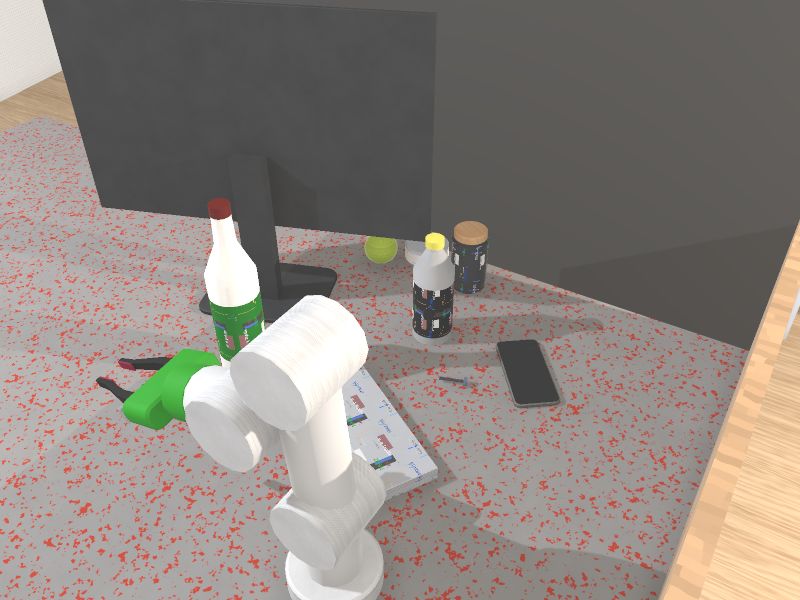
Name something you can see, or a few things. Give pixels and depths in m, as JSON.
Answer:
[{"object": "phone", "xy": [527, 374], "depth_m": 1.164}, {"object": "bottle", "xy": [231, 286], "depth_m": 1.051}]

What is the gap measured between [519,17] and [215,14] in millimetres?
610

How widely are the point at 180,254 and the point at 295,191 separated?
1.216 feet

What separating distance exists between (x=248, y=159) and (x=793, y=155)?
3.009ft

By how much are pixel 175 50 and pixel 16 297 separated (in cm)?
57.2

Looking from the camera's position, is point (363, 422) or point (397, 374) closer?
point (363, 422)

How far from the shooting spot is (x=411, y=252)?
1397 millimetres

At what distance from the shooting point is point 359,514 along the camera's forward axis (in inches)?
30.85

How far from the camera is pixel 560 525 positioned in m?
0.95

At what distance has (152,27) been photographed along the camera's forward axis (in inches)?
42.45

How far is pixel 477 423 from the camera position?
1093 millimetres

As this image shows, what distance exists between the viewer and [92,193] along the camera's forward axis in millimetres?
1641

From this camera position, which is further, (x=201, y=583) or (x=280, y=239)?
(x=280, y=239)

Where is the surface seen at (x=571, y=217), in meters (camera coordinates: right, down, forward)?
(0.363, -0.175, 1.560)

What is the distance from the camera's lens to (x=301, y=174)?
3.868 feet

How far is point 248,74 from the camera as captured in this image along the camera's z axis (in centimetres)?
109.3

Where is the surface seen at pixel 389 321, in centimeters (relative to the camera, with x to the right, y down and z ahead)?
(-1.8, 3.7, 128.3)

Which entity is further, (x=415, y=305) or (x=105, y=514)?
(x=415, y=305)
